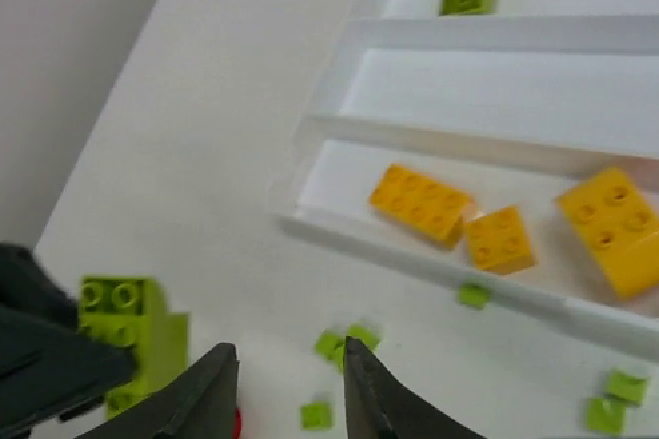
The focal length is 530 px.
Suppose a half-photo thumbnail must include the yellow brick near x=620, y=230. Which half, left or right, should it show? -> right
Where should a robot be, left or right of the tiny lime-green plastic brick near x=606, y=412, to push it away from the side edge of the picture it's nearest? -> right
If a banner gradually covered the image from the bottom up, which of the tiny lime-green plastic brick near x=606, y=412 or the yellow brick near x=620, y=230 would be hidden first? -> the tiny lime-green plastic brick
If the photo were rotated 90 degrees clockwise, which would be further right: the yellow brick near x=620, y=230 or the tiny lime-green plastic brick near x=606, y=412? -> the yellow brick
